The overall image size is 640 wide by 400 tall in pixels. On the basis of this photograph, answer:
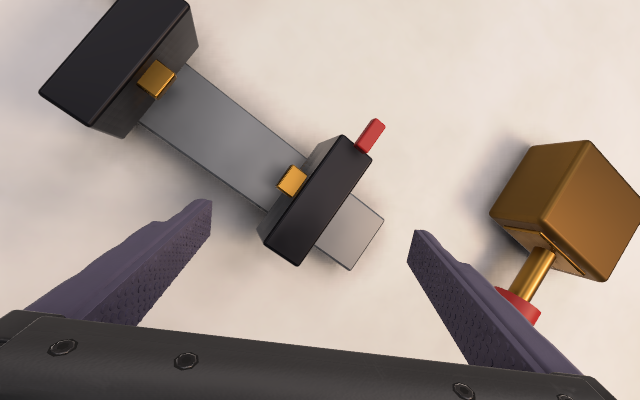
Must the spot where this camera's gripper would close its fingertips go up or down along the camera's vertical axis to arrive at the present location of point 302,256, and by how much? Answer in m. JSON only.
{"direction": "down", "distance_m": 0.024}

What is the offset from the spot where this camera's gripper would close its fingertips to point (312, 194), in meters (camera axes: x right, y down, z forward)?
(-0.001, -0.025, 0.049)

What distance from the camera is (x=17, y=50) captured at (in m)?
0.283

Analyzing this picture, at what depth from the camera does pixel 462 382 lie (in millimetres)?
71

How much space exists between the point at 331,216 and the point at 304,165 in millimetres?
72

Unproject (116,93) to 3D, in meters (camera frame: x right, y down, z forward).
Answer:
(-0.136, -0.071, 0.215)

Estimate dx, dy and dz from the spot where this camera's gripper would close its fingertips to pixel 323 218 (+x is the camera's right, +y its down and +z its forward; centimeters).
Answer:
(0.8, -0.6, 5.2)

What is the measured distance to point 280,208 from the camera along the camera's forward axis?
0.276m

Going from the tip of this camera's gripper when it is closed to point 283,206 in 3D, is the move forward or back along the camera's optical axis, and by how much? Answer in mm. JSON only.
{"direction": "forward", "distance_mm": 63}

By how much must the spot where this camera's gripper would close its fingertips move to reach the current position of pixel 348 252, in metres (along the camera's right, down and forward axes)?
(0.035, 0.036, 0.139)

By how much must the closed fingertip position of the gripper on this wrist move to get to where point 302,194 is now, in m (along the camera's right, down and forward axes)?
(-0.009, -0.025, 0.046)

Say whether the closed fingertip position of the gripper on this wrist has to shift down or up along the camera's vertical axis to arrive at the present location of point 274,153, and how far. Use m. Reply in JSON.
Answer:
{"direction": "up", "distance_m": 0.067}

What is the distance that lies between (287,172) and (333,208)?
0.157 ft

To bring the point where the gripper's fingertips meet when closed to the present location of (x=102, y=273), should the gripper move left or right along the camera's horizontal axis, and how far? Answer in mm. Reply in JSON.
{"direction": "left", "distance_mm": 68}

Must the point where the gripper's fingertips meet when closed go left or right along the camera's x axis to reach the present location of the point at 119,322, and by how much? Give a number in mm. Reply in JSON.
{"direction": "left", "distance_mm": 62}

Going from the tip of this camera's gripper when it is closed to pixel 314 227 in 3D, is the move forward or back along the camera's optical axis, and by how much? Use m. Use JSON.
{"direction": "forward", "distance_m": 0.051}

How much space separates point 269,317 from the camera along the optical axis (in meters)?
0.360

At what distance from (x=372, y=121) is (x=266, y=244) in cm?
12.7

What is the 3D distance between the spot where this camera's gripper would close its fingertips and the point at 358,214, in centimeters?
14.7

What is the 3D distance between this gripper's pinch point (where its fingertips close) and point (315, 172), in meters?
0.065
